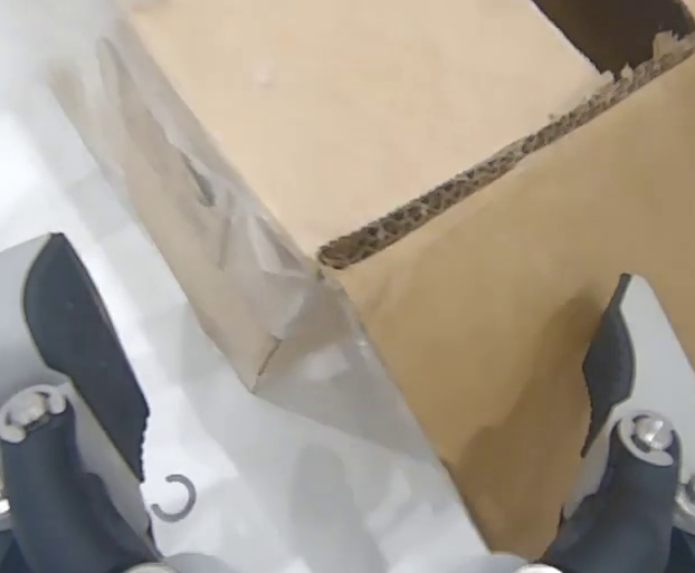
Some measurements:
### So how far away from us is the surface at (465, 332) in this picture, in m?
~0.119 m

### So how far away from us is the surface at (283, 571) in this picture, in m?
~0.236 m

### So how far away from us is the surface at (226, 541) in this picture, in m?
~0.233 m

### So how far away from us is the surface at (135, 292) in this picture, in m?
~0.257 m

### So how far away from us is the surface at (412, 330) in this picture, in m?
~0.114 m

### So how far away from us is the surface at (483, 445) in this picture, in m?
~0.121 m

